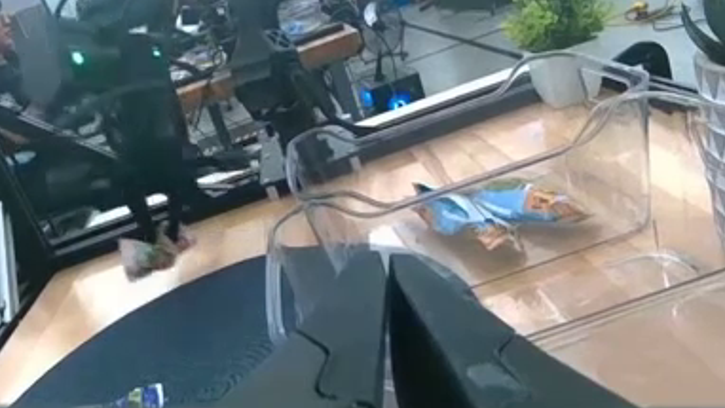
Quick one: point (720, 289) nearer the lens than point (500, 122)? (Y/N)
Y
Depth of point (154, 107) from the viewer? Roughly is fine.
573 mm
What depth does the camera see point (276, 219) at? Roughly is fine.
687 mm
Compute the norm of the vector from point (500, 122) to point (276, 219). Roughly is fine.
294 mm
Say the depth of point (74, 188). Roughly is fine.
753 mm
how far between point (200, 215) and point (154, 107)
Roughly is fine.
219 mm
